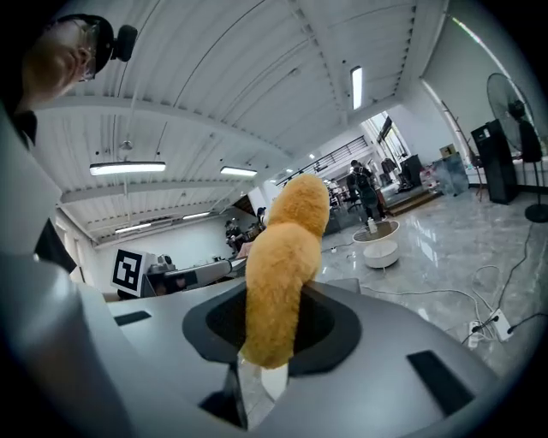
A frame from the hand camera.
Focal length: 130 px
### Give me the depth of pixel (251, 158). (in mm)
~3196mm

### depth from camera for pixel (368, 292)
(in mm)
~999mm

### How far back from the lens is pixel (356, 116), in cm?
~263.6cm

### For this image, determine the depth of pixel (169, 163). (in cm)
~193.8cm

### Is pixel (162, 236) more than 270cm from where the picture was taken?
yep

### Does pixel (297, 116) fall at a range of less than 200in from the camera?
yep

